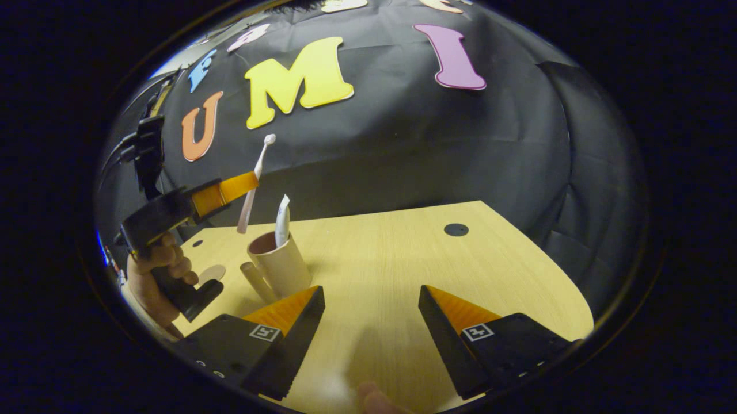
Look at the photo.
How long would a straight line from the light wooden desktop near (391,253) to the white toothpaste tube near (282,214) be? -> ~21.5 centimeters
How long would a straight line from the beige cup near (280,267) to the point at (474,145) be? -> ~53.9 centimeters
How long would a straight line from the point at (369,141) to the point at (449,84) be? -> ~28.2 centimeters
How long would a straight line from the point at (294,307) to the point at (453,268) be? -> ~25.8 centimeters
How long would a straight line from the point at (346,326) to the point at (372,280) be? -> ~10.3 centimeters
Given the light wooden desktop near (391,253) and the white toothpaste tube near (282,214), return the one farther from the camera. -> The light wooden desktop
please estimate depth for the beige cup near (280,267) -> ~23.6 centimeters
